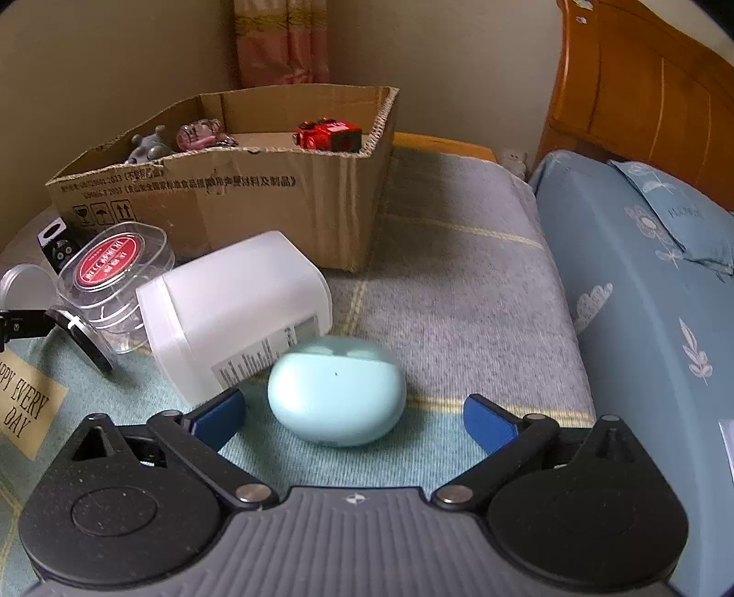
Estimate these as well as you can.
Distance of the spot at (334, 485) from the lens?
12.9 cm.
Say the depth of the grey figurine near (147, 147).
23.5 cm.
How much distance lies between the cardboard box near (257, 198) and the frosted white container near (239, 308), point to point?
6.9 cm.
which of the spot at (77, 224) and the red toy near (328, 134) does the camera see from farther away
The red toy near (328, 134).
Based on this photo, what's the distance between the pale blue earbud case near (337, 395) and the red toy near (328, 134)?
24.0 cm.
